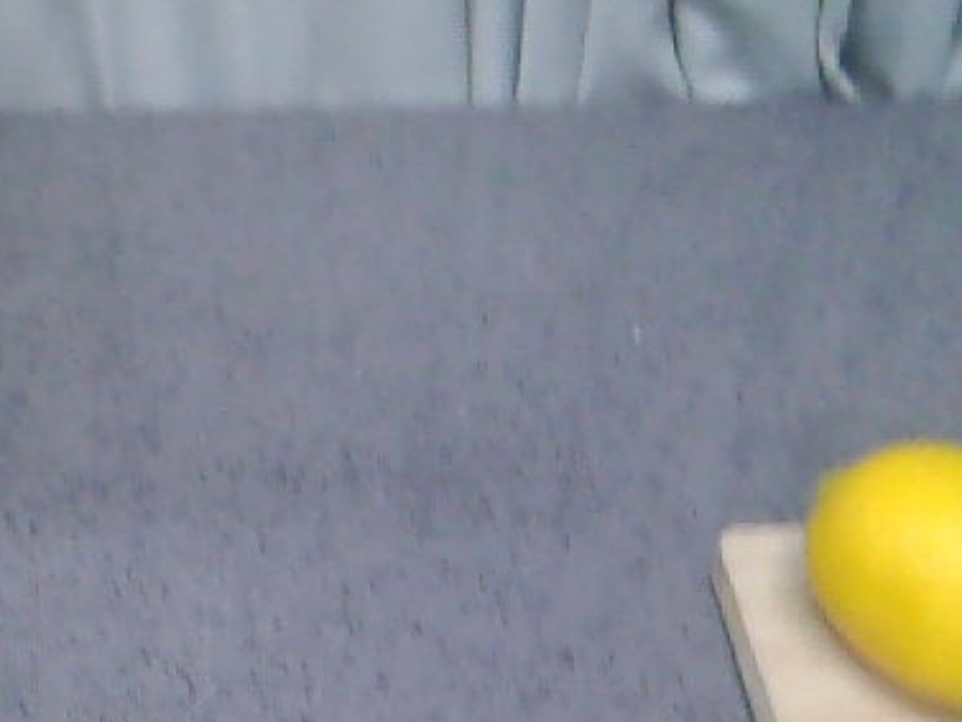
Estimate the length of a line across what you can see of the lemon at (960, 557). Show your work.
Actual span ≈ 7.6 cm
Edge pixels: (960, 445), (960, 710)
Apparent span = 710 − 445 = 265 px
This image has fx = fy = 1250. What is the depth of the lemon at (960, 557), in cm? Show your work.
Distance from the camera = focal length × actual span / apparent span = 1250 × 7.6 / 265 = 35.8 cm
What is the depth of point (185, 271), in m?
0.58
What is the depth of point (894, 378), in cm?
52.2
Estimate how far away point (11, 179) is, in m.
0.63
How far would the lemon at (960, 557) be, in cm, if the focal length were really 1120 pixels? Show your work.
Distance from the camera = focal length × actual span / apparent span = 1120 × 7.6 / 265 = 32.1 cm
